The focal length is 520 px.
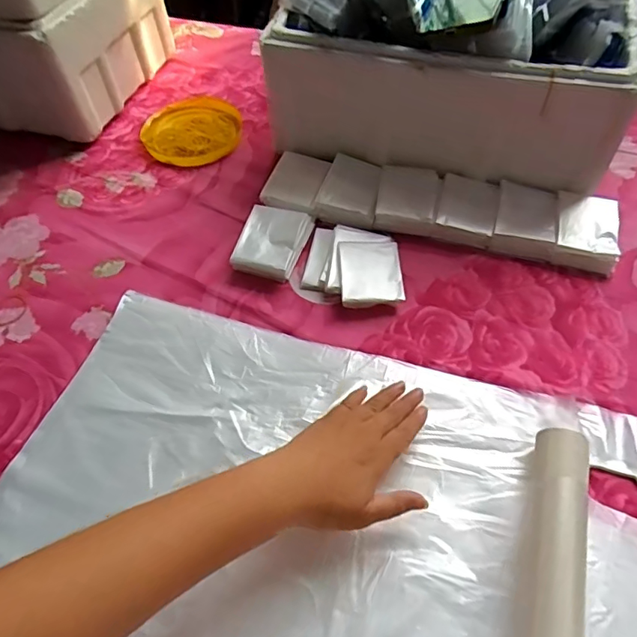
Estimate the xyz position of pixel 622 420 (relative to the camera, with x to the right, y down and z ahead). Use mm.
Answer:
(257, 86, 436)

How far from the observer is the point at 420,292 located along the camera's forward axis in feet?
1.749

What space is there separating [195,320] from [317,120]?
0.288 m

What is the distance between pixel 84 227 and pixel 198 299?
192 mm

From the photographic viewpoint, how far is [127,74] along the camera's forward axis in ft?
2.386

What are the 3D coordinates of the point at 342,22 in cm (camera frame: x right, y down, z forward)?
(2.5, -30.2, 52.6)

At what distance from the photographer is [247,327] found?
0.521 m

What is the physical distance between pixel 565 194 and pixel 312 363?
34.7cm

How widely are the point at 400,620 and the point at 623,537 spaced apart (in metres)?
0.179

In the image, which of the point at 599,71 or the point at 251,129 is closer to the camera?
the point at 599,71

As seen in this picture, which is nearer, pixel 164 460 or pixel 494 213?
pixel 164 460

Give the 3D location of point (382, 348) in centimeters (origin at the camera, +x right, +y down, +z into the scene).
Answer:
(6.2, 2.8, 49.7)

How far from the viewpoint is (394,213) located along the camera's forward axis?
1.871 feet

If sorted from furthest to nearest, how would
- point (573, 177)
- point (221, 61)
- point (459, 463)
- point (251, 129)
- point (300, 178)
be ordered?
point (221, 61)
point (251, 129)
point (300, 178)
point (573, 177)
point (459, 463)

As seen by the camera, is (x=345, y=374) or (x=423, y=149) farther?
(x=423, y=149)

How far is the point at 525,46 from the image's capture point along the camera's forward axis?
0.498 metres

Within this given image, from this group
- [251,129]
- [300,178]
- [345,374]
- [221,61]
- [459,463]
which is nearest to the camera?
[459,463]

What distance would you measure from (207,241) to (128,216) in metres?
0.115

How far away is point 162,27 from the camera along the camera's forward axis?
764 millimetres

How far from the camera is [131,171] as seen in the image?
26.34 inches

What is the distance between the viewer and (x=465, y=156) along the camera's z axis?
0.585 m

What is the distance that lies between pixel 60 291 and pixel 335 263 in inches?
11.83

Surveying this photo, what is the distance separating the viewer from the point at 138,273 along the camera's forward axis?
1.892 ft
